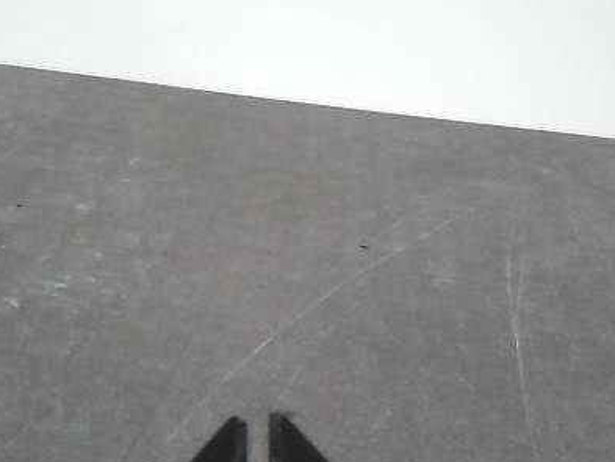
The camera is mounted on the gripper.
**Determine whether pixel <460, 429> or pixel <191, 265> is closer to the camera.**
pixel <460, 429>

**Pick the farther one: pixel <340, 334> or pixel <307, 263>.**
pixel <307, 263>

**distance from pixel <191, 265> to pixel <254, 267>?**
3.8 cm

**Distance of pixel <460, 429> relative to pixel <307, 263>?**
15.0 cm

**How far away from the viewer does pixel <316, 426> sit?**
31.2 cm

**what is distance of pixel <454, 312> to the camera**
41.6 cm

